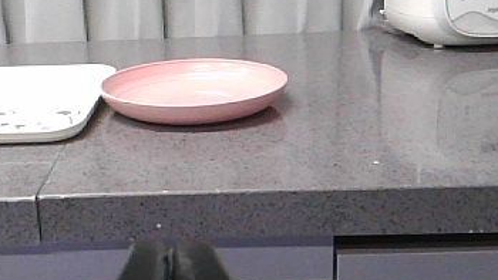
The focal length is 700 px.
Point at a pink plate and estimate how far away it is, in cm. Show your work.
Location: (182, 90)
Edge pixels: (103, 91), (281, 91)
Apparent size = 281 − 103 = 178 px
Physical size ≈ 19.2 cm
Distance from the camera = focal length × physical size ÷ apparent size = 700 × 19.2 ÷ 178 = 75.5 cm
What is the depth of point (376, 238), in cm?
55.5
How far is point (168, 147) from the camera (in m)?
0.630
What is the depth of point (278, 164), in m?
0.578
